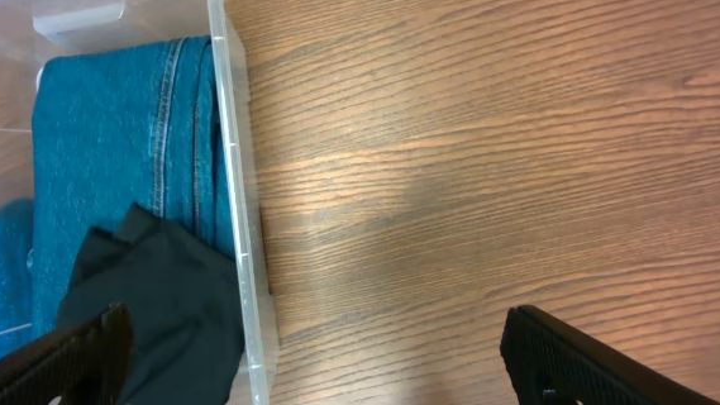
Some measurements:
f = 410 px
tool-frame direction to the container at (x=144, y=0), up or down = up
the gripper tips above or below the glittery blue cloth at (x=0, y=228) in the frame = below
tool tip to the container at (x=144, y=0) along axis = 30.3 centimetres
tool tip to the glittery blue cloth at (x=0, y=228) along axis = 25.7 centimetres
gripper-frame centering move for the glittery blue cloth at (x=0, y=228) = left by 30.2 centimetres, down by 13.5 centimetres
